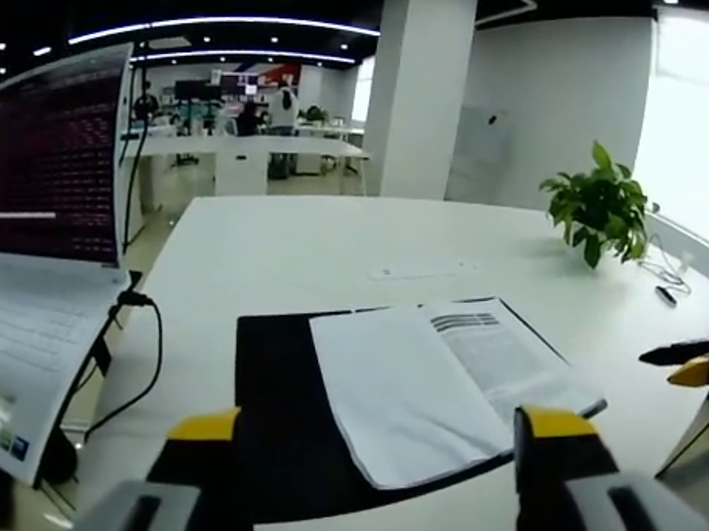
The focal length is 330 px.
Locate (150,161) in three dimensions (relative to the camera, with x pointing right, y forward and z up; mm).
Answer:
(-2063, 2683, 1027)

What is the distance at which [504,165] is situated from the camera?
310.2 centimetres

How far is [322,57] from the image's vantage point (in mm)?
5952

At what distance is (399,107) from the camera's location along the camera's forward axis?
2.667 m

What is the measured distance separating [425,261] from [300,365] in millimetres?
431

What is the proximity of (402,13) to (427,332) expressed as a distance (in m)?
3.101

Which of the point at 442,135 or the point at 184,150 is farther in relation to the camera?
the point at 442,135

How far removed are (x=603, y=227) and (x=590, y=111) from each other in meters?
2.169

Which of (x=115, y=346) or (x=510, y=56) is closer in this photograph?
(x=115, y=346)

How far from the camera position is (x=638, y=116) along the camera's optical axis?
1.594m

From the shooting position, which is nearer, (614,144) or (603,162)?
(603,162)

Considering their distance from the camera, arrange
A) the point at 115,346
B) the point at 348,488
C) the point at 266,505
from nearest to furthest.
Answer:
1. the point at 266,505
2. the point at 348,488
3. the point at 115,346

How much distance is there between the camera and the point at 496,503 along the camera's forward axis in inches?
9.37

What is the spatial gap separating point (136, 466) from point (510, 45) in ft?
13.655

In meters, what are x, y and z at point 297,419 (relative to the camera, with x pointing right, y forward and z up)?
(-0.066, 0.332, -0.171)

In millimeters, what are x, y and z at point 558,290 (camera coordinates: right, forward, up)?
(492, 677, -63)

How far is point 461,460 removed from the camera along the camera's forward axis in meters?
0.283

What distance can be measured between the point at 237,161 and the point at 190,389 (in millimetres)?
2167

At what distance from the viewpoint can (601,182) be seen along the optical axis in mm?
758

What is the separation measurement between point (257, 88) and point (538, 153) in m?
4.230

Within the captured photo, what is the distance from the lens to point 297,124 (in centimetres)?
489.9

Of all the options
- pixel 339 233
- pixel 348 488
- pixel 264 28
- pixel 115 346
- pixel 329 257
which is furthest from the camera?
pixel 264 28

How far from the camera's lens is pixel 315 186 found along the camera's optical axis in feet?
14.770
